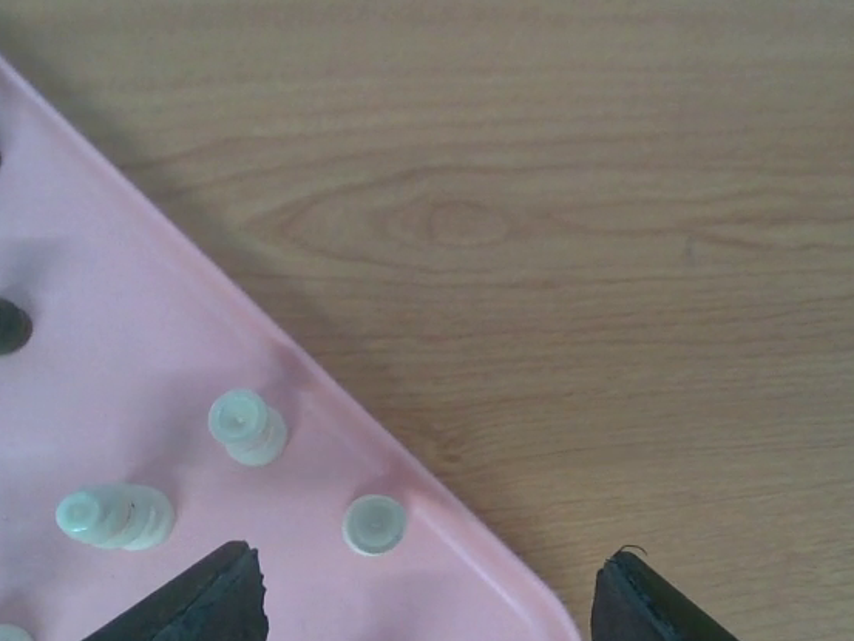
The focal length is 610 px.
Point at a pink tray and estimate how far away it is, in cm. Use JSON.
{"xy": [443, 624], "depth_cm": 16.4}
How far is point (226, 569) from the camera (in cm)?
8.2
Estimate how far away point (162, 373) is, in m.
0.172
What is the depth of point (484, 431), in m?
0.182
